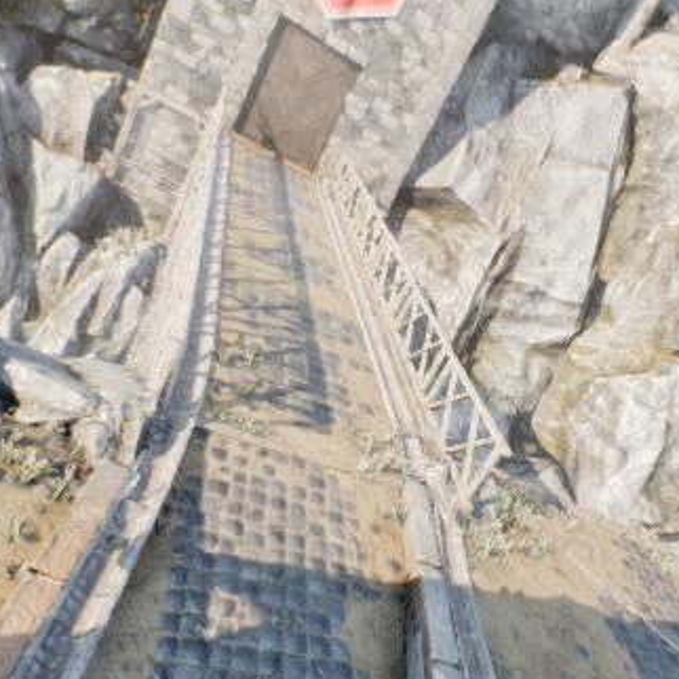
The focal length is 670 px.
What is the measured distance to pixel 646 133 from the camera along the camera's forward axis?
26.1m

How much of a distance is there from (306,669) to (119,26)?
75.9 feet

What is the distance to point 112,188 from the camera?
81.6ft

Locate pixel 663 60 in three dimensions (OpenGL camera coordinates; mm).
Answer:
(12886, 11036, -25943)

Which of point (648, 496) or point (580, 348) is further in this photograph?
point (580, 348)

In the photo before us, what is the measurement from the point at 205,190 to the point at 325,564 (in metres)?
7.13

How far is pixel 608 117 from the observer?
25558 mm

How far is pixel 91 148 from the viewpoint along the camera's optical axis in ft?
81.1

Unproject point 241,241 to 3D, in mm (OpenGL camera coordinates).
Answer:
(-1911, 1995, -15026)

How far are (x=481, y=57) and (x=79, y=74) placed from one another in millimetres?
14234

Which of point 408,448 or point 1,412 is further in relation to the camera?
point 408,448

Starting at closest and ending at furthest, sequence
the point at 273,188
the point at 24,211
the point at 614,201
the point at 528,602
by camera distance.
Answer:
the point at 528,602
the point at 273,188
the point at 24,211
the point at 614,201

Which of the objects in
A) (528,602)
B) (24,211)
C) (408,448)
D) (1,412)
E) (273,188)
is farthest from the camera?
(24,211)

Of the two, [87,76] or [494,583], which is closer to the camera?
[494,583]

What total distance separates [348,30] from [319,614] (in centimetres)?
2099

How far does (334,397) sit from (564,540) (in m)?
4.27

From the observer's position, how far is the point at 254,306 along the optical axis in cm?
1229

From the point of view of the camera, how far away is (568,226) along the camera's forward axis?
25.4 m

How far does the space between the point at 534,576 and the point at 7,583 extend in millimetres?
6289

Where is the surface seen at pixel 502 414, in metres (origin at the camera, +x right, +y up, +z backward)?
(6.05, -2.76, -23.89)

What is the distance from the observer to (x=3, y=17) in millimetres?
23417

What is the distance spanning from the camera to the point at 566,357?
987 inches

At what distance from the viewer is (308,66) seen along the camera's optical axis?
949 inches
